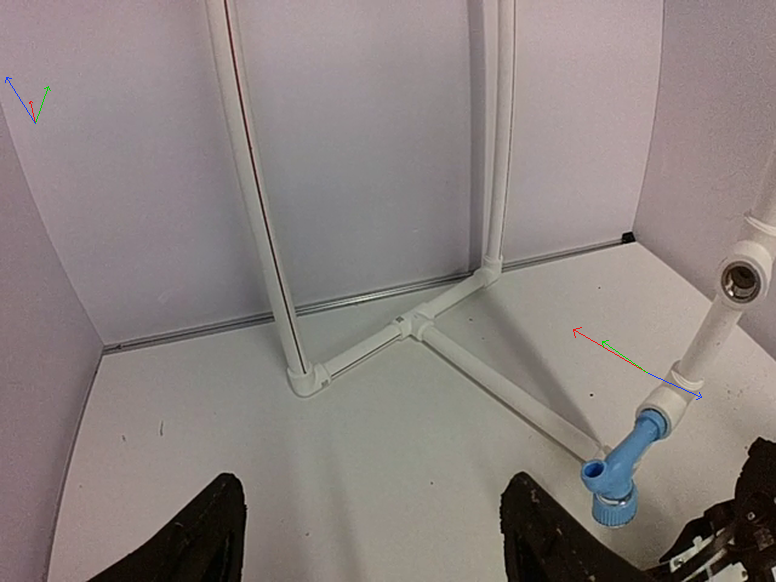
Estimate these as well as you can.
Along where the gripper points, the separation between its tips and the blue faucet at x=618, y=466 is 0.103 meters.
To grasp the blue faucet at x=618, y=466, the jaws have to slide right.
